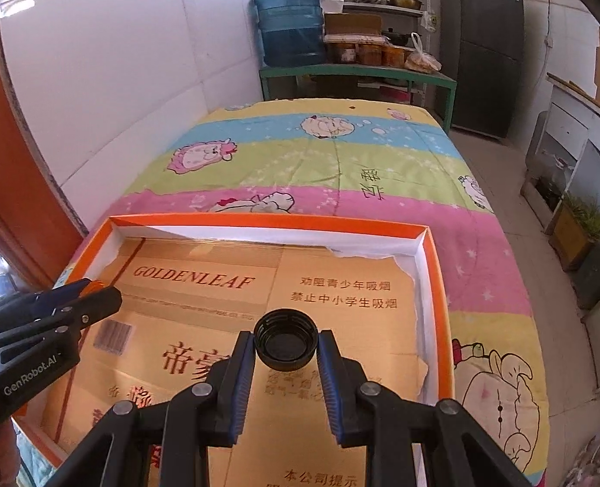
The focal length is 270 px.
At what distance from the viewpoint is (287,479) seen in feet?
0.33

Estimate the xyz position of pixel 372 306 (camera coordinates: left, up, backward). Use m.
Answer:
(-0.050, -0.042, -0.173)

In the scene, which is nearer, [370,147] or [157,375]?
[157,375]

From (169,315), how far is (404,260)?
18.3 cm

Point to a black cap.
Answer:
[286, 343]

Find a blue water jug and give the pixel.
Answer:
(290,24)

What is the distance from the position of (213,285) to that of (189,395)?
13.5 centimetres

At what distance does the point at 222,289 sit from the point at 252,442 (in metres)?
0.11

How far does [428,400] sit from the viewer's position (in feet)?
0.39

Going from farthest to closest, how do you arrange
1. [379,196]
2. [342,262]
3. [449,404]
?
[379,196]
[342,262]
[449,404]

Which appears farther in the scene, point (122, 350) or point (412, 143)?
point (412, 143)

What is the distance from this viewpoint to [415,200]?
0.26 meters

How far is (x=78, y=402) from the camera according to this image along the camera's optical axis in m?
0.12

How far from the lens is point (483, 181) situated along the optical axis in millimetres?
1212

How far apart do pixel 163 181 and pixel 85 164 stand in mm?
122

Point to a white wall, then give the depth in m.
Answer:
(117, 76), 0.280 m

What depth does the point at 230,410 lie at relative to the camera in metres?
0.06

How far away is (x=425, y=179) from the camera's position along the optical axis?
11.25 inches

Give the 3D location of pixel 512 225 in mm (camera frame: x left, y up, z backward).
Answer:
(-1018, 118, -969)

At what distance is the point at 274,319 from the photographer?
0.12 m
